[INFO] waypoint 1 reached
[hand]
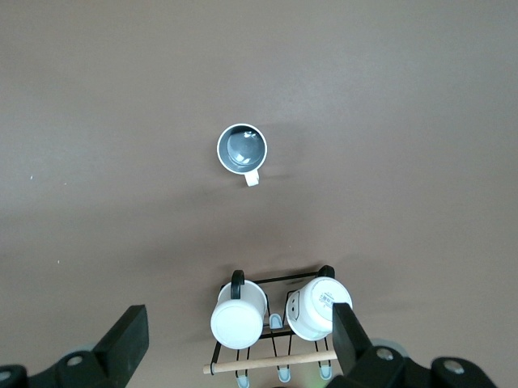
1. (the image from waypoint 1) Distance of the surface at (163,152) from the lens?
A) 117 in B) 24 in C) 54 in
B
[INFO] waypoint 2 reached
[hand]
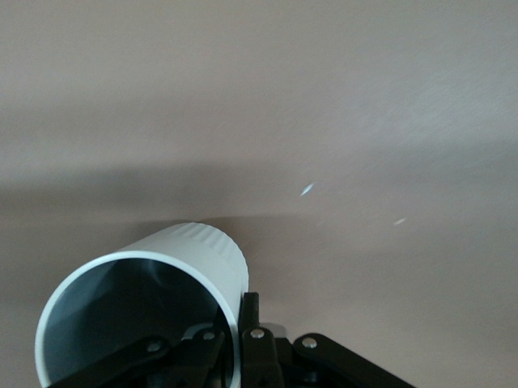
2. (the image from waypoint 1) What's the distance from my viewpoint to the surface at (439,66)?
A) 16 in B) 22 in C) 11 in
B
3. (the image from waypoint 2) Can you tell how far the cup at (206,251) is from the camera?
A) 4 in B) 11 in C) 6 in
C
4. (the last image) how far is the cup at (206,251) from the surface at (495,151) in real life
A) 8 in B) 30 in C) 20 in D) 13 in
A
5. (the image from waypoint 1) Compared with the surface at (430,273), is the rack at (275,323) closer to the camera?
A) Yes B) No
A
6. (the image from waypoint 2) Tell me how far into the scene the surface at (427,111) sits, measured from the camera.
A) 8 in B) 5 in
A
